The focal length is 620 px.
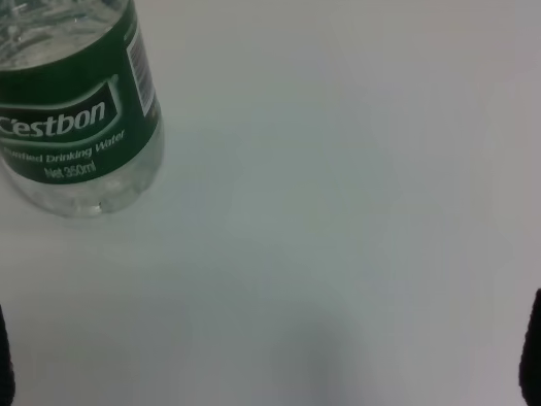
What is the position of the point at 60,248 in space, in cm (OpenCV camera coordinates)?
(-7.5, 1.6, 22.1)

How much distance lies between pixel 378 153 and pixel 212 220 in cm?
7.1

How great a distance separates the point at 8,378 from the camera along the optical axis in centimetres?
11.8

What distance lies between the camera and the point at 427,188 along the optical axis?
0.777 ft

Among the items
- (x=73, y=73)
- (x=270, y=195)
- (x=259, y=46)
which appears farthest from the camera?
(x=259, y=46)

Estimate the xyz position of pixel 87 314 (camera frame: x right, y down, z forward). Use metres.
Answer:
(-0.061, 0.037, 0.206)

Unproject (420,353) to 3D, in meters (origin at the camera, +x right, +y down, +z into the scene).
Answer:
(0.047, 0.048, 0.199)

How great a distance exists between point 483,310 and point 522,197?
2.01 inches

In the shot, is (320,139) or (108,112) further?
(320,139)

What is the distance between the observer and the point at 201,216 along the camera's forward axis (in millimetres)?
229

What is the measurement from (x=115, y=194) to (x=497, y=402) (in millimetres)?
144

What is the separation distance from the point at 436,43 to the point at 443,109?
0.040 m

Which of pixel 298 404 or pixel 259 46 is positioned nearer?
pixel 298 404

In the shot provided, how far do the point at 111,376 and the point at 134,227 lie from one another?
0.183ft

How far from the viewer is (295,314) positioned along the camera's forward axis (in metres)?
0.207

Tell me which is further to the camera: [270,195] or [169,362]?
[270,195]

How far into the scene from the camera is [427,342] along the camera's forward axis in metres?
0.202

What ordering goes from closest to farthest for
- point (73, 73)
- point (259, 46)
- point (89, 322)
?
point (73, 73) < point (89, 322) < point (259, 46)

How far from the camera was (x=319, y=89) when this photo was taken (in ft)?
0.874

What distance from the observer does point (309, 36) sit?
0.286m

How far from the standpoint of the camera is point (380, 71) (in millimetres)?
272

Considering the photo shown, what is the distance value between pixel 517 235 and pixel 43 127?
0.165 metres

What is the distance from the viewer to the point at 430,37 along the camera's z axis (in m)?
0.284
